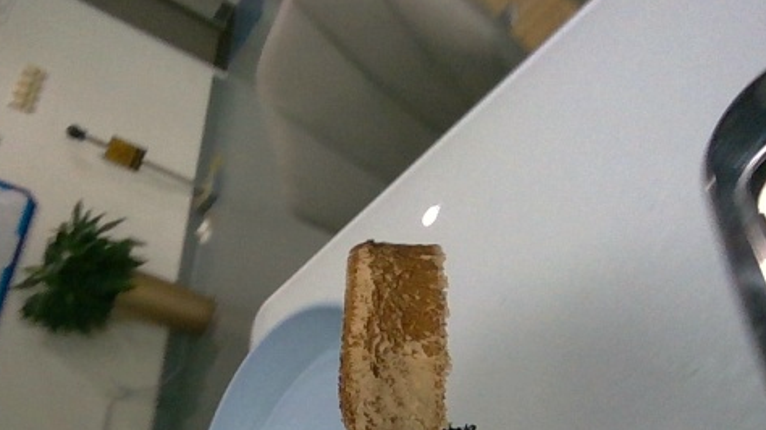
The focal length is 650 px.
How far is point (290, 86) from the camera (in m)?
1.005
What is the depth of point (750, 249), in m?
0.235
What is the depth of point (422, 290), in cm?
10.2
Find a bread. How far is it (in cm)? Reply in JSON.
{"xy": [396, 362], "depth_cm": 9.6}
